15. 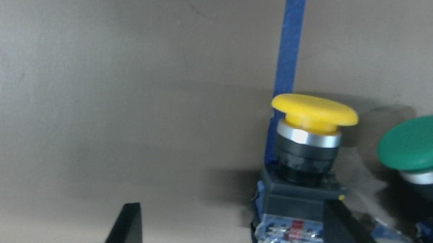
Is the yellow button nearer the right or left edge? right
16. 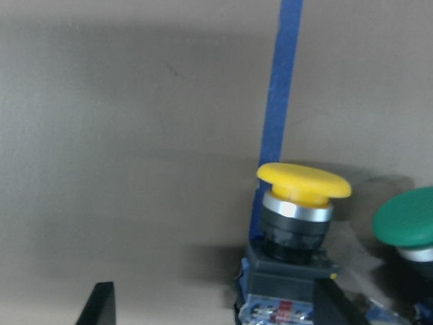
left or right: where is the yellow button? right
